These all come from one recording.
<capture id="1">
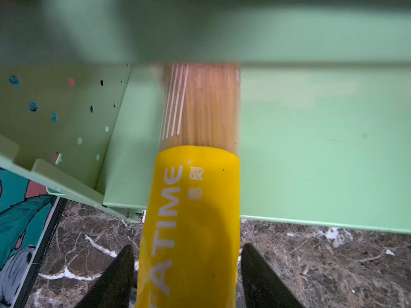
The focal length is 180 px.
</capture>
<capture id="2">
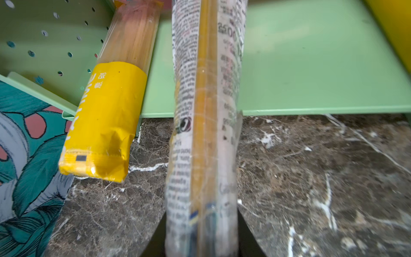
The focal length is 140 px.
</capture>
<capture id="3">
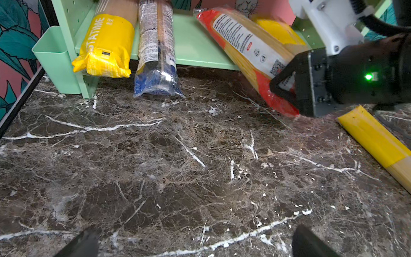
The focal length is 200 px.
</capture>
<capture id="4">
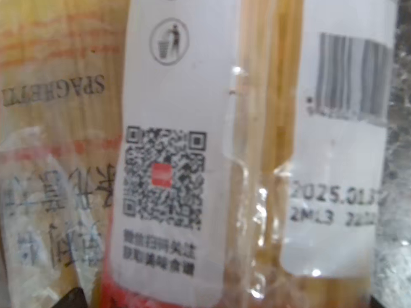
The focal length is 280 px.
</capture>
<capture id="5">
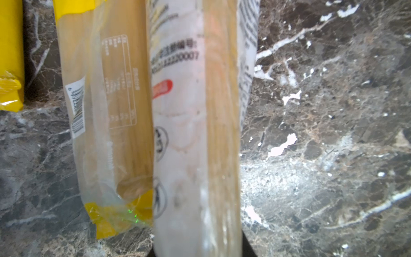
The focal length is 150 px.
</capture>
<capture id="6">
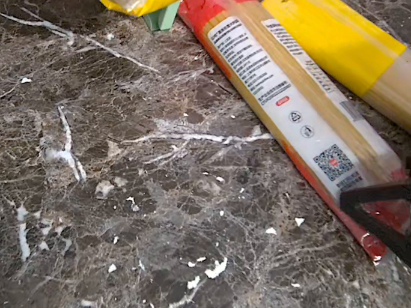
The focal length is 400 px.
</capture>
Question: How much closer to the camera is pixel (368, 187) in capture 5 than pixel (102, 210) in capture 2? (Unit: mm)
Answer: 125 millimetres

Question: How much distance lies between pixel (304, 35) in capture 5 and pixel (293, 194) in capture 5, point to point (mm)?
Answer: 143 millimetres

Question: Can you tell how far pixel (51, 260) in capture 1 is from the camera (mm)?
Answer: 247 millimetres

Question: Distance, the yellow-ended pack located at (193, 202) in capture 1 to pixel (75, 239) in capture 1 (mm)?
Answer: 263 millimetres

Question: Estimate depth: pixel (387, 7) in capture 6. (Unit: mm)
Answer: 568 millimetres

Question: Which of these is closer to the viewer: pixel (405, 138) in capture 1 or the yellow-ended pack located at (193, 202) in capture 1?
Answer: the yellow-ended pack located at (193, 202) in capture 1

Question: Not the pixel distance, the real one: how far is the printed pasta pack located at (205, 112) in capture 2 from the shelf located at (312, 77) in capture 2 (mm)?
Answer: 153 millimetres

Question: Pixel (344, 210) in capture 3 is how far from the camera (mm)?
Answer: 391 millimetres

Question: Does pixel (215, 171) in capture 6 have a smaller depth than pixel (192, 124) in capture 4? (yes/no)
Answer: no

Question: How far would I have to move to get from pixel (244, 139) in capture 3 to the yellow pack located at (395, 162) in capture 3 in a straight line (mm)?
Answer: 320 millimetres

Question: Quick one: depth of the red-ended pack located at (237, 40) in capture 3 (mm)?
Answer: 355 millimetres

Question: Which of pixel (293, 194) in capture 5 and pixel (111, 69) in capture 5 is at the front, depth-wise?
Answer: pixel (111, 69) in capture 5

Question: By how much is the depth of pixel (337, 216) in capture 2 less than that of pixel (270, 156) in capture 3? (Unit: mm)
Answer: 215 millimetres

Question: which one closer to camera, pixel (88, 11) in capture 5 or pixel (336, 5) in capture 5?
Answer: pixel (88, 11) in capture 5

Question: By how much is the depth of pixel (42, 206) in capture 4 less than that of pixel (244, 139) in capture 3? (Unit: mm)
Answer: 344 millimetres

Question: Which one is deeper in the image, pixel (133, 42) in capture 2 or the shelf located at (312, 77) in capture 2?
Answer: pixel (133, 42) in capture 2

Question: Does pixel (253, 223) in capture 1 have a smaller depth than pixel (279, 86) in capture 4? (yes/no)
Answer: no

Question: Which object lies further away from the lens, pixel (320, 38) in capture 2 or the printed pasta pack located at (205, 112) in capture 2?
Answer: pixel (320, 38) in capture 2

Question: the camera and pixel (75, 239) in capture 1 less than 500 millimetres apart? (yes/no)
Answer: yes

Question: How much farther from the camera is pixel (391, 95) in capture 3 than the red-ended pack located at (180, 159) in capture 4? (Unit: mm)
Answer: 106 millimetres

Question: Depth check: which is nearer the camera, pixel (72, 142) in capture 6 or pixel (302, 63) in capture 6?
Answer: pixel (72, 142) in capture 6

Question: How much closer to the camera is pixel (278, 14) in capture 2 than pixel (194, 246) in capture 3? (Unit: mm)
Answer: 109 millimetres

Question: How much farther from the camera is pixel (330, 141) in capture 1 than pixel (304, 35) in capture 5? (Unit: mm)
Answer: 42 millimetres

